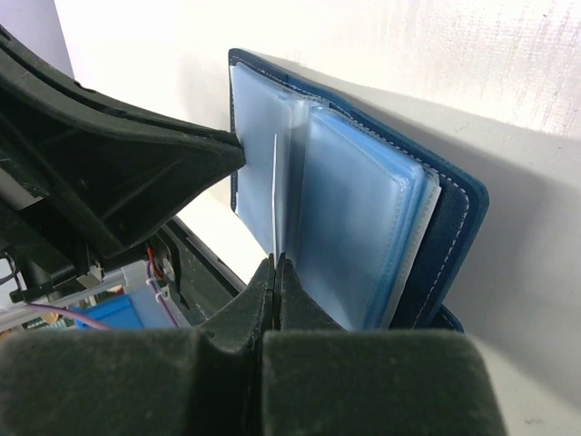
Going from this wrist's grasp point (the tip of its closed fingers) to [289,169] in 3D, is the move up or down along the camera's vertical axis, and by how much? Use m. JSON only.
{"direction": "up", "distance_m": 0.042}

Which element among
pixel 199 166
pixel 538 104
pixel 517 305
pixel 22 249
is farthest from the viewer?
pixel 199 166

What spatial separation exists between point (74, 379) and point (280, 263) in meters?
0.108

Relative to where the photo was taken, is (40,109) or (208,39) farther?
(208,39)

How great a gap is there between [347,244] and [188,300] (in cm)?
32.1

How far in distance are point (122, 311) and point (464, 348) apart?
84.8cm

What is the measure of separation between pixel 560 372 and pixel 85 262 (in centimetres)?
18.3

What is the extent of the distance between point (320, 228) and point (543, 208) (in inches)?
3.01

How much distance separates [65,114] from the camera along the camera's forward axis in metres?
0.130

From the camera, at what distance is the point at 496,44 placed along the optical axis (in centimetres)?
9.5

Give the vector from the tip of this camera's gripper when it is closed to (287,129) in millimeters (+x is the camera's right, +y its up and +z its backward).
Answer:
(4, 58, -2)

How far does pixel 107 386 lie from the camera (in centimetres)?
3.1

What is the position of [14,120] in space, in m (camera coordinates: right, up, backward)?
(-0.097, 0.035, -0.123)

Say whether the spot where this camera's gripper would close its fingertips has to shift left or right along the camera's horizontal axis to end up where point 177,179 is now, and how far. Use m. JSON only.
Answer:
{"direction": "left", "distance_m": 0.053}

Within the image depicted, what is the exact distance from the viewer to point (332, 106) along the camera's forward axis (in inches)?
5.50

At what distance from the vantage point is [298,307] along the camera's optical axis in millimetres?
93

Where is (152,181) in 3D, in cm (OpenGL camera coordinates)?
(-6.8, 1.9, -17.2)

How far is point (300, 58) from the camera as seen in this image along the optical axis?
0.154 metres

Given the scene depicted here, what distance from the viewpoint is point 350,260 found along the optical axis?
0.133 metres

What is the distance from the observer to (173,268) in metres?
0.395

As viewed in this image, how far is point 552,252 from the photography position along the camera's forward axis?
10.0 centimetres

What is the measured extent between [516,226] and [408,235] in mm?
31

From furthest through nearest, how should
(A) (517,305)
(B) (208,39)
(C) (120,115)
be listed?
(B) (208,39) > (C) (120,115) > (A) (517,305)

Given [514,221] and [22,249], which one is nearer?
[514,221]

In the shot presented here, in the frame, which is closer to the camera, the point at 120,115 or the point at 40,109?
the point at 40,109

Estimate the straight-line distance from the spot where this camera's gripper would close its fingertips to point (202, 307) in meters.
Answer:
0.255

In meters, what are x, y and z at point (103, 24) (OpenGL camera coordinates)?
(-0.189, 0.195, -0.350)
